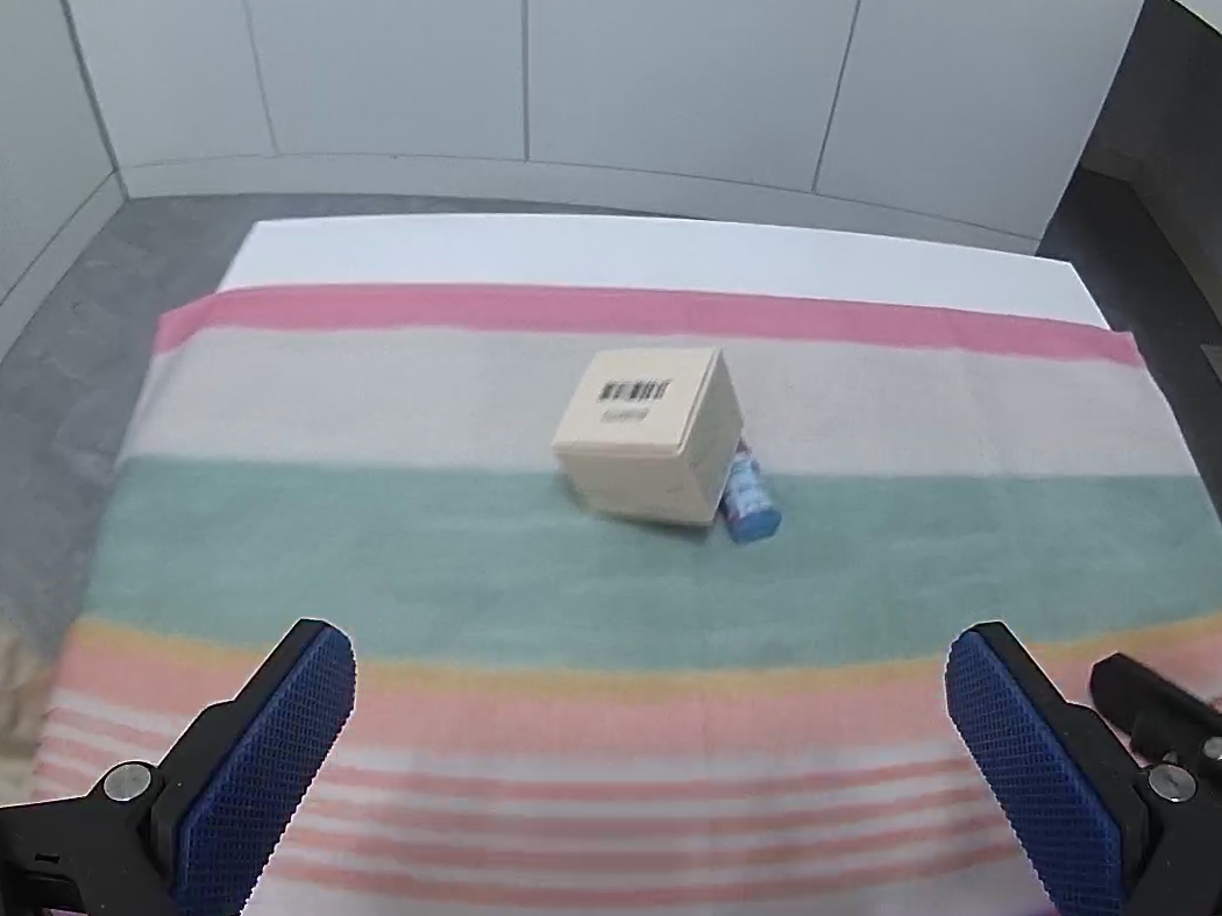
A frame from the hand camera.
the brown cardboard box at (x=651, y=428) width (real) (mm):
64
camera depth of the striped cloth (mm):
201
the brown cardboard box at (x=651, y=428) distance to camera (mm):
237
